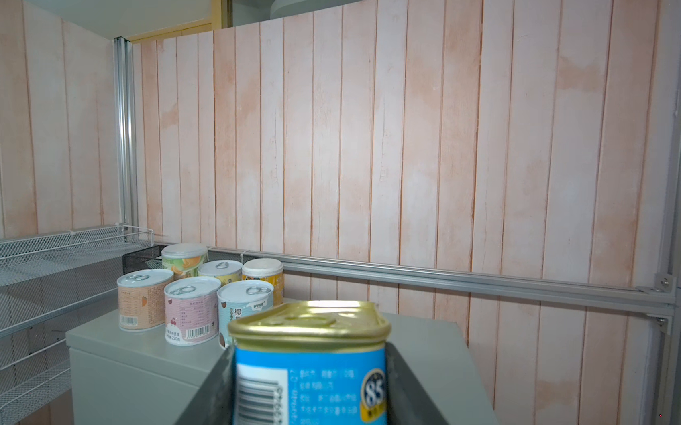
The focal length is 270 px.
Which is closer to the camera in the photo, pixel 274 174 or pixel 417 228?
pixel 417 228

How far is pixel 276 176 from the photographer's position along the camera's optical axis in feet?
2.196

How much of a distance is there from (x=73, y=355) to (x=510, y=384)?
77.3 cm

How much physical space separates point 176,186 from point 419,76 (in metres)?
0.679

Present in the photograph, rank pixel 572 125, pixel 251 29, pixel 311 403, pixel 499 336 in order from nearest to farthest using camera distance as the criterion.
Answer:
pixel 311 403 < pixel 572 125 < pixel 499 336 < pixel 251 29

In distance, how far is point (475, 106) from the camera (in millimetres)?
571

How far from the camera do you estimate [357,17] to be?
60.0 cm

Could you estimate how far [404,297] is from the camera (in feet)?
2.078

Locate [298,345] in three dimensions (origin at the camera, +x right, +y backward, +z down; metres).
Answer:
(-0.011, -0.069, 0.032)

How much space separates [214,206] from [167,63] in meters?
0.399

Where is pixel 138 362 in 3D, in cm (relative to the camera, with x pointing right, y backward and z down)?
(-25.2, -31.0, 17.6)

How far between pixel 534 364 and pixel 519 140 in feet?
1.352

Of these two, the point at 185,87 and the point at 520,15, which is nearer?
the point at 520,15

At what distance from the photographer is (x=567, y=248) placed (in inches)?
21.96

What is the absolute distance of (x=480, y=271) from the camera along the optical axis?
596mm

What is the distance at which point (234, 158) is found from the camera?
0.683 meters

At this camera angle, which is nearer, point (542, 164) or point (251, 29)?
point (542, 164)

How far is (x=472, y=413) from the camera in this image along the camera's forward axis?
27.2 cm

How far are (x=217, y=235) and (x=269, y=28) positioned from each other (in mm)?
520

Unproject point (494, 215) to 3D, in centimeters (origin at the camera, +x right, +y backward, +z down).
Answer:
(29.9, -58.1, 0.4)

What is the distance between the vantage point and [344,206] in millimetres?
645

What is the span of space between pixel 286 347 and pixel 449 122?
601mm

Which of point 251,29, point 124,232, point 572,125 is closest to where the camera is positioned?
point 572,125
